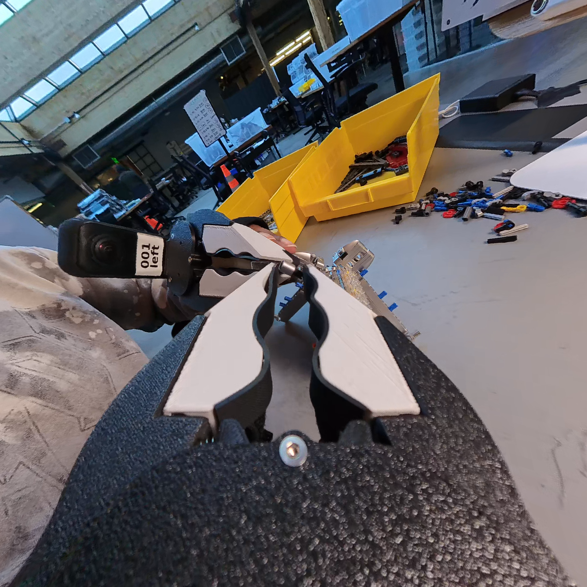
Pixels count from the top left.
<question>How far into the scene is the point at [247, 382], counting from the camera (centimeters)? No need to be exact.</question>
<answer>7 cm</answer>
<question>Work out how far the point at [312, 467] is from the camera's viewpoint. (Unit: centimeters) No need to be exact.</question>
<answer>5 cm</answer>
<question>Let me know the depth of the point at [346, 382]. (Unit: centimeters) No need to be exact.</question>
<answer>7 cm</answer>
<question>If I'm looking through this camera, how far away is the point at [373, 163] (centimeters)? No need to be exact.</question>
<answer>53 cm</answer>
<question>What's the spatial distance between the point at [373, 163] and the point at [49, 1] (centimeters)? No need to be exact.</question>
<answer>576 cm</answer>
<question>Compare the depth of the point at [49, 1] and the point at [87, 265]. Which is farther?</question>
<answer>The point at [49, 1]</answer>
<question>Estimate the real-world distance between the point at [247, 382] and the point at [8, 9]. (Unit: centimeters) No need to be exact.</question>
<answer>652 cm</answer>
